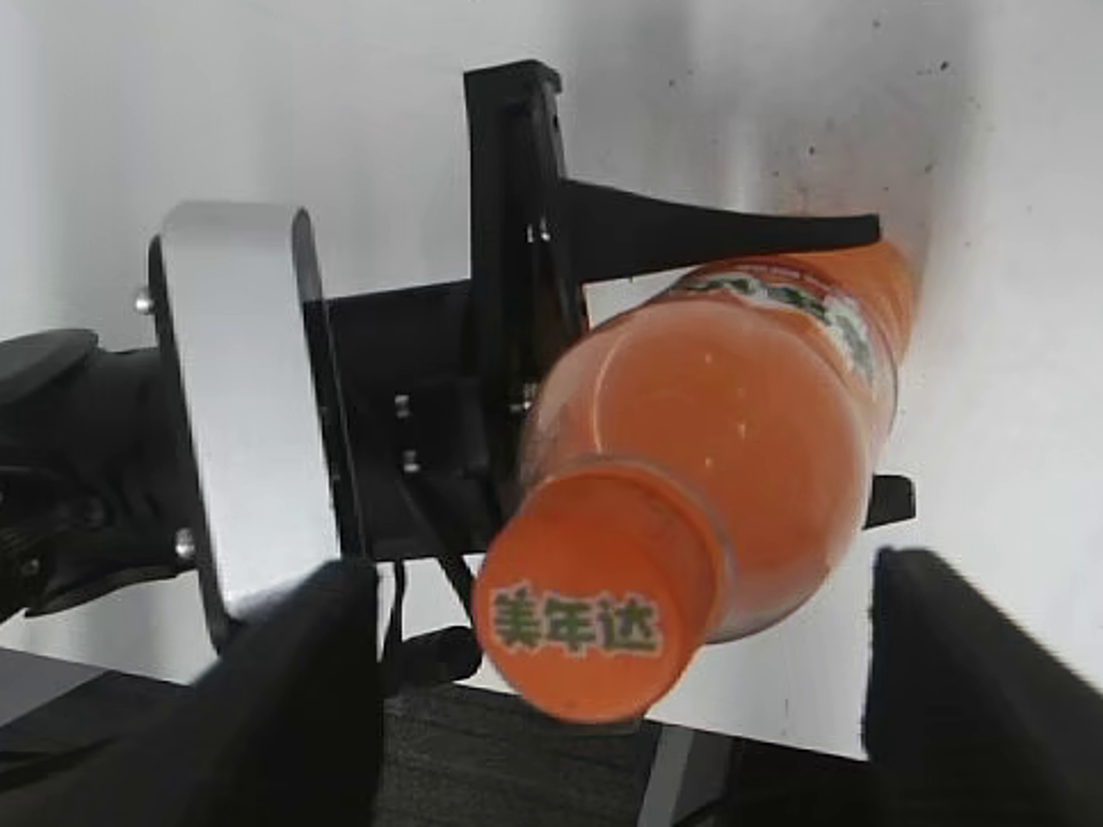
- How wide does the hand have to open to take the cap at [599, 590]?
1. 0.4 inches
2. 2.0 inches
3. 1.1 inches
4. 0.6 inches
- 3.
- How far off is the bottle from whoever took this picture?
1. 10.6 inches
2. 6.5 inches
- 2.
